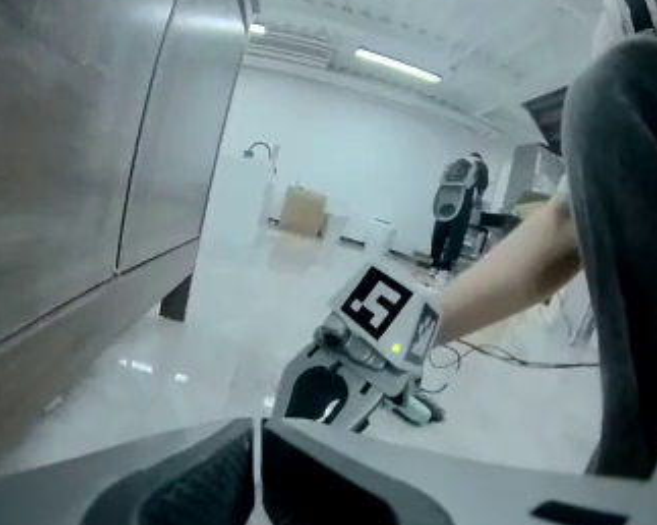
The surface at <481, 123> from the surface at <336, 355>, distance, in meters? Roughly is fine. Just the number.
5.84
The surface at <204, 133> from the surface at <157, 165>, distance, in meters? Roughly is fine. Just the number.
0.20
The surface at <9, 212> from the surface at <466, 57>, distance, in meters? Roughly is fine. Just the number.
4.82
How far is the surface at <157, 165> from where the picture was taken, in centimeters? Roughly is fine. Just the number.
33
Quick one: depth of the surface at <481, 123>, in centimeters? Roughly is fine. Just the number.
491
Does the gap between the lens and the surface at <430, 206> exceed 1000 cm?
No
